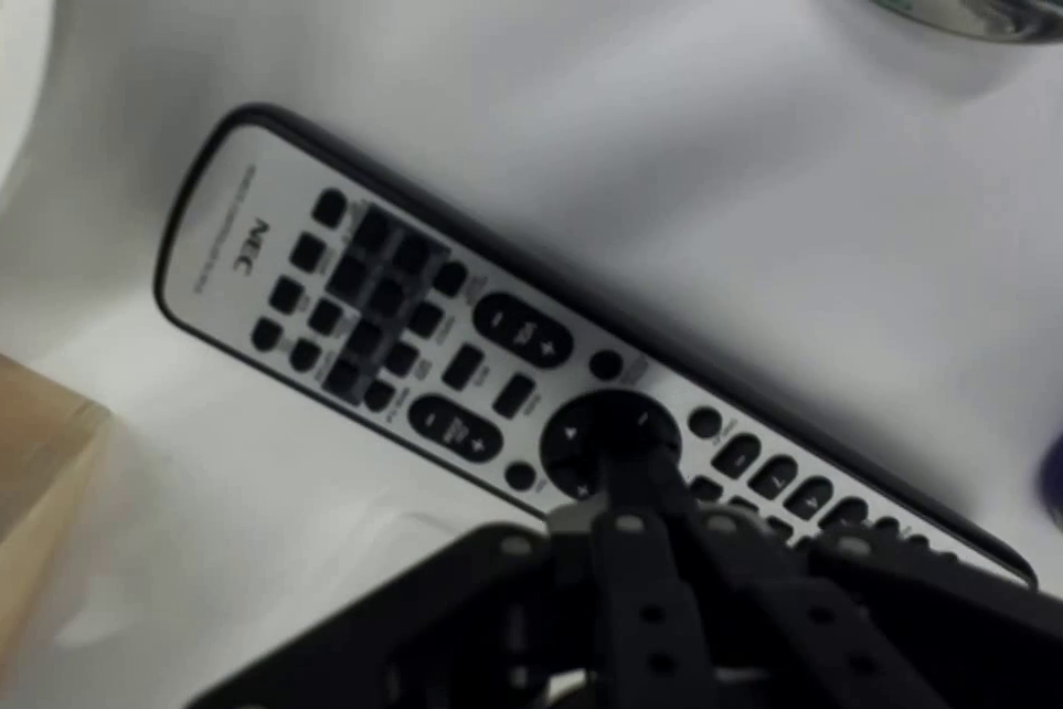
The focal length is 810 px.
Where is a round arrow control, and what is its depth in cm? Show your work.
Pixel: (616, 418)
Endpoints: (542, 465), (667, 411)
Size in pixels = sqrt((667 - 542)**2 + (465 - 411)**2) = 136 px
True size ~ 2.8 cm
Depth = focal length * true size / size in pixels = 810 * 2.8 / 136 = 16.7 cm
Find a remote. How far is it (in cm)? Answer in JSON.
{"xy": [331, 277], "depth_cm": 15.6}
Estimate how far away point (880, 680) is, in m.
0.09
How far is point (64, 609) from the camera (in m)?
0.24
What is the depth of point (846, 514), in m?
0.18
